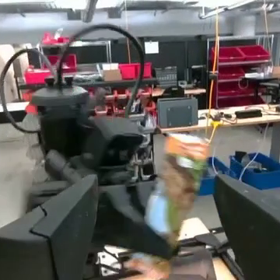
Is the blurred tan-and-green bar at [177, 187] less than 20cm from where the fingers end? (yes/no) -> yes
